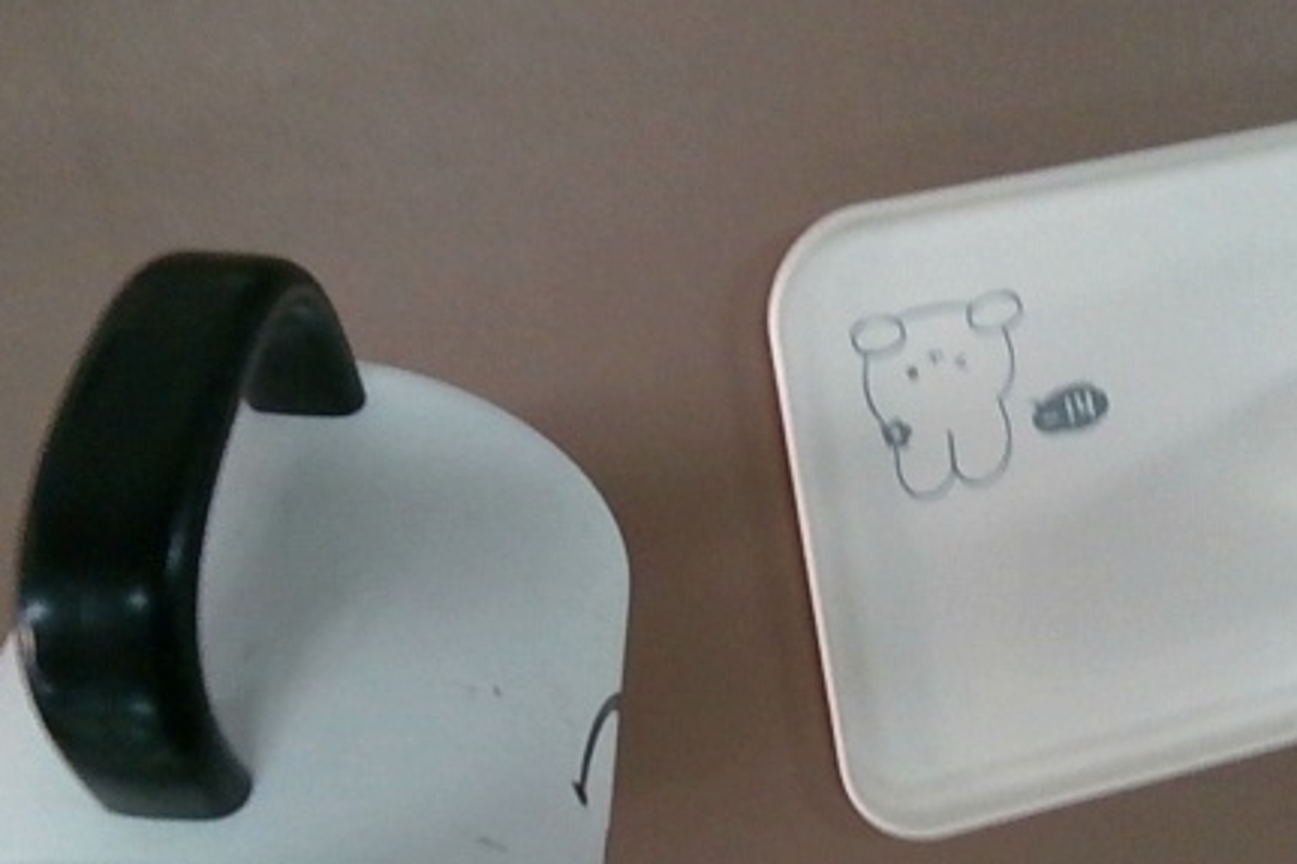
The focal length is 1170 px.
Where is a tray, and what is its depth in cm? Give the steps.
Position in the image: (1078, 386)
Endpoints: (1166, 149), (1281, 743)
Span in the image = √((1281 − 1166)² + (743 − 149)²) = 605 px
Actual span ≈ 22.1 cm
Distance from the camera = focal length × actual span ÷ span in the image = 1170 × 22.1 ÷ 605 = 42.7 cm
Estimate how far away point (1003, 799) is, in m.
0.427
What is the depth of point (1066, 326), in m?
0.389
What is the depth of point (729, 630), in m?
0.398
